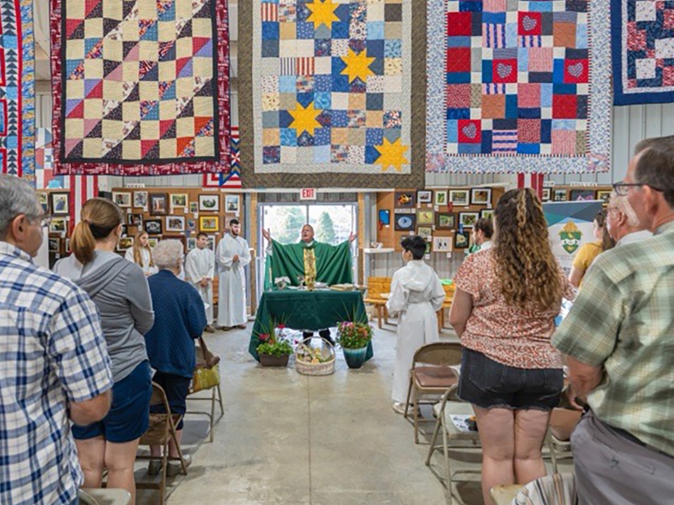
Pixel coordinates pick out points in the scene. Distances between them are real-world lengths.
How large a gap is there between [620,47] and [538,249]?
126 centimetres

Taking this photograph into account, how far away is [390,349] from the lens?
23.5 feet

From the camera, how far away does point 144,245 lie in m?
7.29

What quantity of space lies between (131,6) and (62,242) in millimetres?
6359

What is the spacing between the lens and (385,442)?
3908 millimetres

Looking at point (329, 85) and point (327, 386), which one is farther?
point (327, 386)

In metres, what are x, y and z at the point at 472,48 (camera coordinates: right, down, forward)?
(0.69, -1.05, 2.57)

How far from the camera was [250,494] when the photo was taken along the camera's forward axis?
3047 millimetres

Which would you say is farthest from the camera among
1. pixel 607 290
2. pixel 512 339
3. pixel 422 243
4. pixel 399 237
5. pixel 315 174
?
pixel 399 237

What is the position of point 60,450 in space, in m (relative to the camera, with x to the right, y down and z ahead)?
(-0.73, 0.52, 1.25)

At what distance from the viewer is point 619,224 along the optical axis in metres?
2.59

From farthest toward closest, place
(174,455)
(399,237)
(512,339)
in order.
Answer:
(399,237) → (174,455) → (512,339)

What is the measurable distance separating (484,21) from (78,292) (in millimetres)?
2344

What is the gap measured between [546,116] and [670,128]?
382 inches

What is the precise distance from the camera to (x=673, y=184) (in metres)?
1.27

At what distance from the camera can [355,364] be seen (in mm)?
6018

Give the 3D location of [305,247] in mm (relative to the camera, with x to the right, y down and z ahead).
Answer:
(-478, -82, 7203)

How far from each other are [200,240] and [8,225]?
7.14 meters

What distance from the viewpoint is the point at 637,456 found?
1.28m

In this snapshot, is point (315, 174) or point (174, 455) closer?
point (315, 174)

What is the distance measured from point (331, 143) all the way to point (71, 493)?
1.90 metres

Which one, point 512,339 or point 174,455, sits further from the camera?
point 174,455

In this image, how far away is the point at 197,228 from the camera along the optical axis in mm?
9448
